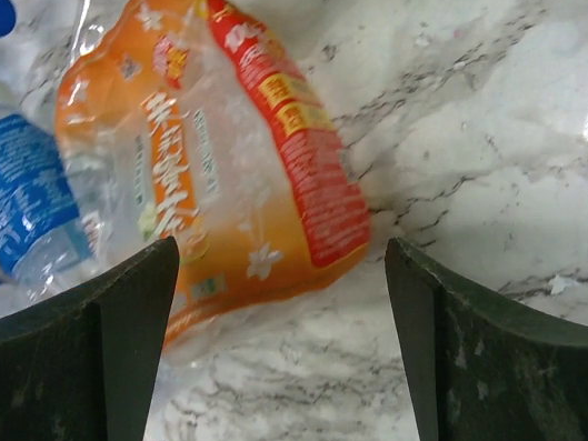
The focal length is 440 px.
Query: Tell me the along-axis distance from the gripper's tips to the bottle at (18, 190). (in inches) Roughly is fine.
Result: 2 inches
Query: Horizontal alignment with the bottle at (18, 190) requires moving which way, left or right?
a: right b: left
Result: b
